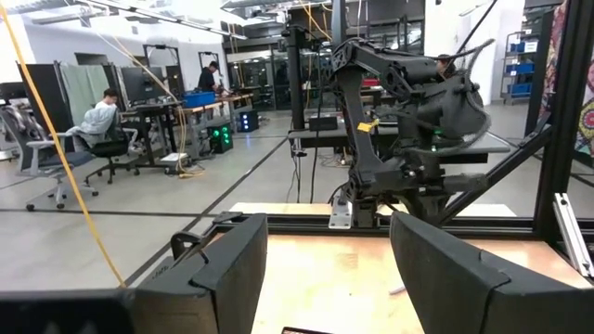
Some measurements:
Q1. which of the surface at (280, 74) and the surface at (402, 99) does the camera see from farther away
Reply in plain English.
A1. The surface at (280, 74) is farther.

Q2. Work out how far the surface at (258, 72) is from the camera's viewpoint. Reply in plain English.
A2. Close to 5.67m.

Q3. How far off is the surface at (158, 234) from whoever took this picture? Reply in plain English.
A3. The depth is 2.53m.

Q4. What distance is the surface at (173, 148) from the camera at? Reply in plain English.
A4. About 4.58m.

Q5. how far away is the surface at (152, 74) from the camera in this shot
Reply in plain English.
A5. Around 4.06m.

